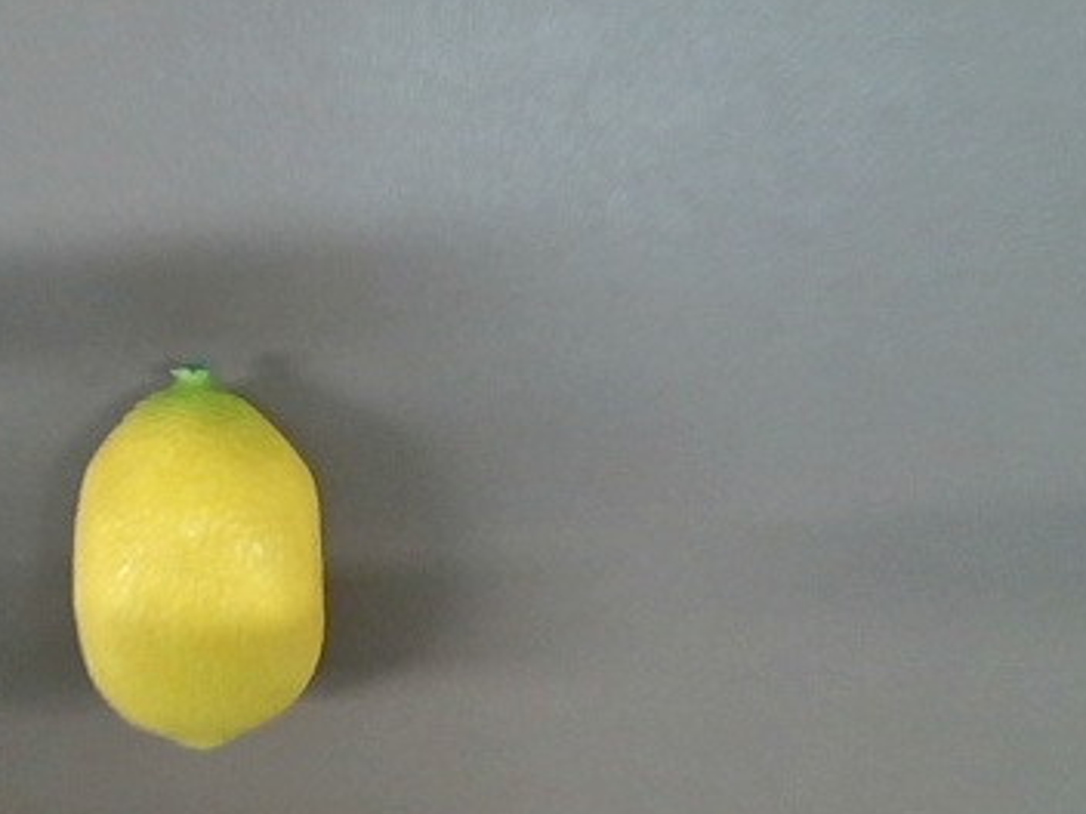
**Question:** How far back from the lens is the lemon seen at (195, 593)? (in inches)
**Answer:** Depth: 10.4 in.

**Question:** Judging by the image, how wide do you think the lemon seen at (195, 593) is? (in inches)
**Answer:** Around 2.2 in across.

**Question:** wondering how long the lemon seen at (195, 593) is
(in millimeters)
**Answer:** around 94 mm

